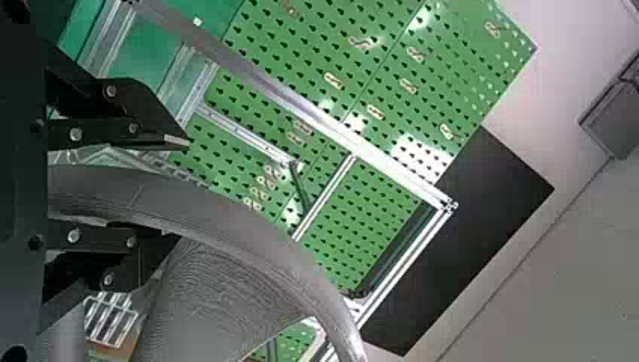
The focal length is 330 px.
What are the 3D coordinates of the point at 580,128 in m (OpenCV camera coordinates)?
(1.283, -0.266, 1.576)

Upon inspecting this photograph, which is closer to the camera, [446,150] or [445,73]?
[445,73]

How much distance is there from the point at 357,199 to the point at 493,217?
756 mm

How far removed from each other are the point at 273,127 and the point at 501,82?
0.925m

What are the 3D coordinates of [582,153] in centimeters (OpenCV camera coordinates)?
(133.0, -15.3, 162.4)

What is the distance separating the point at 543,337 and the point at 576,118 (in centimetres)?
108.5

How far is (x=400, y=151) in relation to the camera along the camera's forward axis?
4.302 feet

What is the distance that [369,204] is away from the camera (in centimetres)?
136.6

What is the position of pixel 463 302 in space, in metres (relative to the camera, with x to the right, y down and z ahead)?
(0.812, 0.667, 1.814)

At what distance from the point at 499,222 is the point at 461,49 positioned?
2.914ft

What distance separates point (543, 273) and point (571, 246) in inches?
7.77

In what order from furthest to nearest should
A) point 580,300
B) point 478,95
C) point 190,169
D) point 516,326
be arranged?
1. point 516,326
2. point 580,300
3. point 478,95
4. point 190,169

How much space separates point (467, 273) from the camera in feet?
5.573

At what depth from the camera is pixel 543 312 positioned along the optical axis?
164.2 centimetres

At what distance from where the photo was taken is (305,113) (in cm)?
36.1

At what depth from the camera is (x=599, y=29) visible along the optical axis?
1.422 m

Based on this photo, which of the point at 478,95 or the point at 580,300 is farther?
the point at 580,300

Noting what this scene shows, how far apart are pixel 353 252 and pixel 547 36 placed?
1.255m

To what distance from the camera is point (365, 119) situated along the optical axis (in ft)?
4.069

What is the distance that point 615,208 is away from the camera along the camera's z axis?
1589 millimetres

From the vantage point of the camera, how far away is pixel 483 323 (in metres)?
1.840

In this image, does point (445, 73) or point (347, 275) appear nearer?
point (445, 73)

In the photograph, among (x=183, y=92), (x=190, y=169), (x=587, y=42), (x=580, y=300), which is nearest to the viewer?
(x=183, y=92)
